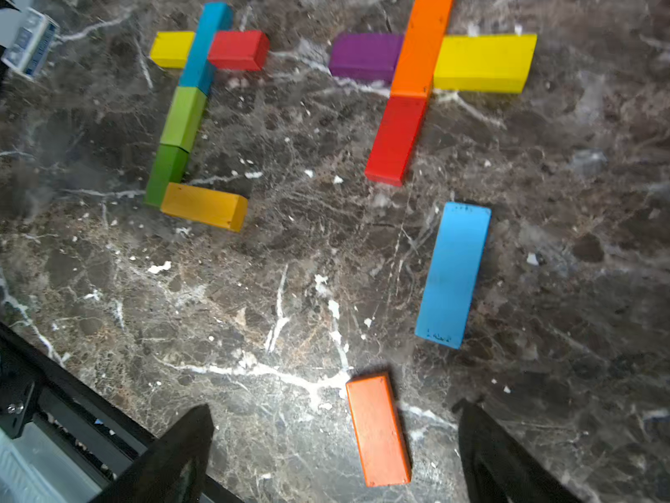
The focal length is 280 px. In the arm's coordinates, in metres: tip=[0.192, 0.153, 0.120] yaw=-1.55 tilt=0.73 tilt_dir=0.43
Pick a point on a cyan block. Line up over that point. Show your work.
Cyan block: pixel (466, 219)
Going straight down, the gripper lands at: (385, 365)
Offset right in the image ≈ 0.058 m
Offset up in the image ≈ 0.092 m
Image right, in the arm's axes = (cos(yaw), sin(yaw)) = (cos(-1.55), sin(-1.55)) = (0.021, -1.000)
Image up, in the arm's axes = (-sin(yaw), cos(yaw)) = (1.000, 0.021)
Move = offset right * image right + offset up * image up = 0.058 * (0.021, -1.000) + 0.092 * (1.000, 0.021) = (0.093, -0.056) m
Target = tip + move = (0.192, 0.153) + (0.093, -0.056) = (0.285, 0.097) m
Length of the move = sqrt(0.093^2 + (-0.056)^2) = 0.109 m
Already lined up (within 0.02 m)? 0.109 >= 0.02, so no
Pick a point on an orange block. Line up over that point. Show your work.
Orange block: pixel (380, 439)
Going straight down, the gripper lands at: (385, 365)
Offset right in the image ≈ -0.004 m
Offset up in the image ≈ -0.041 m
Image right, in the arm's axes = (cos(yaw), sin(yaw)) = (cos(-1.55), sin(-1.55)) = (0.021, -1.000)
Image up, in the arm's axes = (-sin(yaw), cos(yaw)) = (1.000, 0.021)
Move = offset right * image right + offset up * image up = -0.004 * (0.021, -1.000) + (-0.041) * (1.000, 0.021) = (-0.041, 0.003) m
Target = tip + move = (0.192, 0.153) + (-0.041, 0.003) = (0.151, 0.156) m
Length of the move = sqrt((-0.041)^2 + 0.003^2) = 0.041 m
Already lined up (within 0.02 m)? 0.041 >= 0.02, so no
